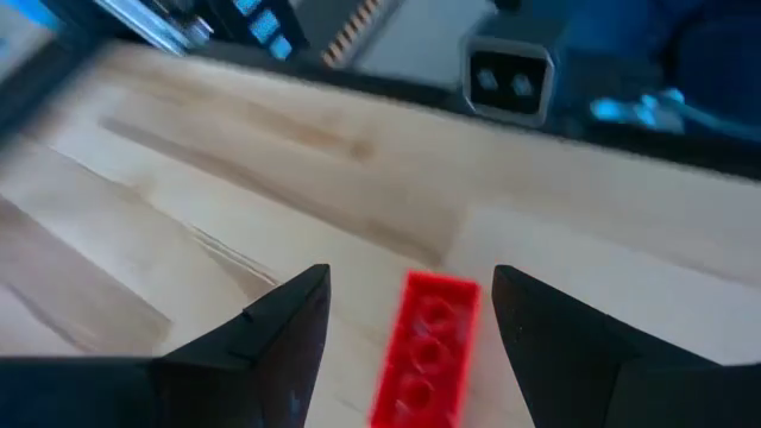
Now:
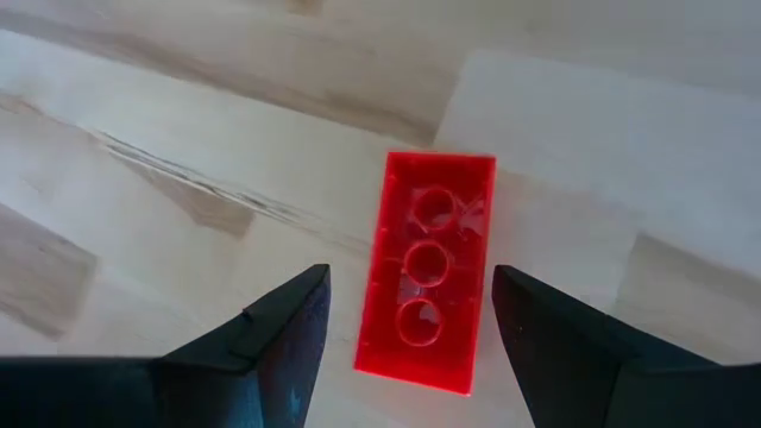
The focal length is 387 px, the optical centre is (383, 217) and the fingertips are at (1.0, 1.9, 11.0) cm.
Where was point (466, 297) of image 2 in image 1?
[454, 381]
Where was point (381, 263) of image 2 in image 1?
[394, 350]
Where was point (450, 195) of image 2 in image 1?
[448, 307]
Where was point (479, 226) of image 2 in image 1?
[467, 330]
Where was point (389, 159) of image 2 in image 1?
[407, 275]
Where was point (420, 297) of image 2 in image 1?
[421, 379]
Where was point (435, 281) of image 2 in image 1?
[434, 369]
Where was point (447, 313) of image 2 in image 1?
[439, 392]
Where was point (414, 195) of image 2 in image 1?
[423, 304]
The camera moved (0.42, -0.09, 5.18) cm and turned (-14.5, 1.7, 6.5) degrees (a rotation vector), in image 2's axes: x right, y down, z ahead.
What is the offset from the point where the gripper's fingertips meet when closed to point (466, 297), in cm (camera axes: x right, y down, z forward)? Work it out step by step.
Same point in image 1: (454, 381)
Lens distortion: small
Without the rotation = (454, 381) rotated by (14.5, -1.7, -6.5) degrees = (449, 267)
Shift in y = 267 - 297 = -30 px
Pixels from centre = 267 - 217 = 50 px
Depth = (focal length * move down - pixels from centre * move ahead) / shift = (387 * (-0.09) - 50 * 5.18) / (-30) = (-34.83 - 259) / (-30) = -293.83 / (-30) = 9.8 cm
Right of the camera = (x - centre x) * depth / focal length = (466 - 383) * 9.8 / 387 = 2.1 cm
Down from the camera = (y - centre y) * depth / focal length = (297 - 217) * 9.8 / 387 = 2.0 cm
From the fingertips = (right, down, depth) - fingertips = (2.1, 2.0, 9.8) - (1.0, 1.9, 11.0) = (1.1, 0.1, -1.2) cm
Between the fingers? yes
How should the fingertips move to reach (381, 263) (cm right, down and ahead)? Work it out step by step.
Same point in image 1: (394, 350)
Lens distortion: small, but the point shifts too little to triangulate reliably
Estimated depth: about 10.9 cm
Right of the camera = (x - centre x) * depth / focal length = (381 - 383) * 10.9 / 387 = -0.1 cm
Down from the camera = (y - centre y) * depth / focal length = (263 - 217) * 10.9 / 387 = 1.3 cm
From the fingertips = (right, down, depth) - fingertips = (-0.1, 1.3, 10.9) - (1.0, 1.9, 11.0) = (-1.1, -0.6, -0.1) cm
Between the fingers? yes
